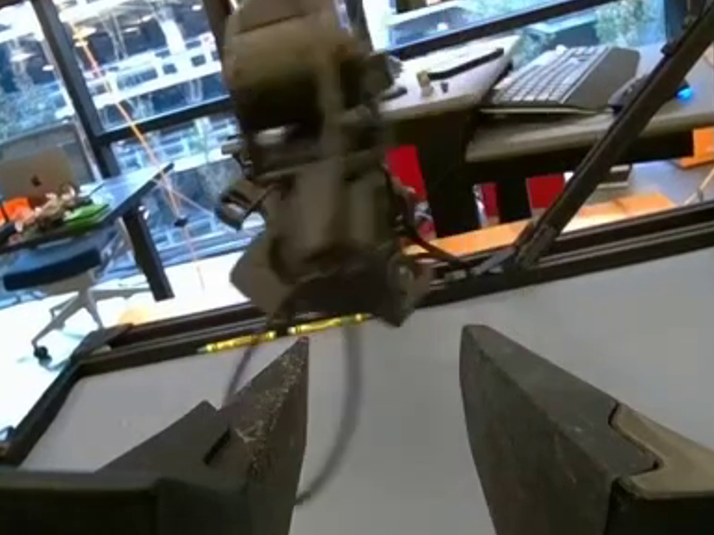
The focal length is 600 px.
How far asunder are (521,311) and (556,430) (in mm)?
532

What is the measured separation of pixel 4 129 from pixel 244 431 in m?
3.779

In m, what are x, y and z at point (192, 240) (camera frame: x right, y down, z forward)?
(-0.886, -0.146, 3.177)

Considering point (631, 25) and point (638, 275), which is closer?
point (638, 275)

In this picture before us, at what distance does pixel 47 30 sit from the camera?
3.028m

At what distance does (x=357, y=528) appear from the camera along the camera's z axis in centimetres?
39.5

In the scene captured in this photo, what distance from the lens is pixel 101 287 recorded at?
9.939 ft

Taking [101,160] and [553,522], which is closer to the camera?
[553,522]

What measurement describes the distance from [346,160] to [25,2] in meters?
3.389

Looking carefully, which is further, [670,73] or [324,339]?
[324,339]

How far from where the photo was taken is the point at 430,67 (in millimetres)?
1168

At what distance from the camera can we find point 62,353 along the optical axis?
2.887 m

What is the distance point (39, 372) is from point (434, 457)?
2.813 meters

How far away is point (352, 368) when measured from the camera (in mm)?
532

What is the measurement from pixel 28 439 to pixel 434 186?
65.8cm

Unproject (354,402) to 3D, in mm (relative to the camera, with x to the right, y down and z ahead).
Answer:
(-3, 115, 518)

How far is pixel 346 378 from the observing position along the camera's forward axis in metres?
0.554

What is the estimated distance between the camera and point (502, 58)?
3.649 ft

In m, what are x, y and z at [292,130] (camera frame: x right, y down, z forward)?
(-0.037, -0.077, 0.336)

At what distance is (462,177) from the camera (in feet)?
3.058

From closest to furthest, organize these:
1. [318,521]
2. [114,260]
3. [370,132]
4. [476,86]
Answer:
[370,132] → [318,521] → [476,86] → [114,260]

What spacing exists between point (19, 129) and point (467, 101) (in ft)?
10.279

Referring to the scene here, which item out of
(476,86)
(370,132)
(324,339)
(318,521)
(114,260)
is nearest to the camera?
(370,132)
